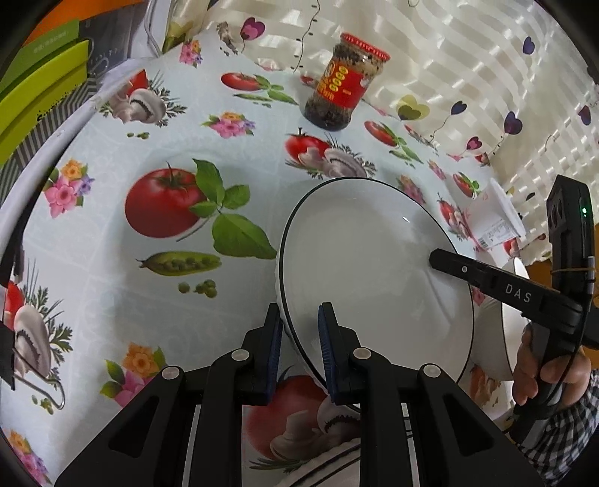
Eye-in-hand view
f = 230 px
**Question:** What's the depth of the red-lidded jar located at column 344, row 82 in this frame?
**Answer:** about 213 millimeters

**Question:** Say the depth of pixel column 185, row 227.
**Answer:** about 151 millimeters

**Question:** What's the camera depth reading for pixel column 369, row 220?
**Answer:** about 187 millimeters

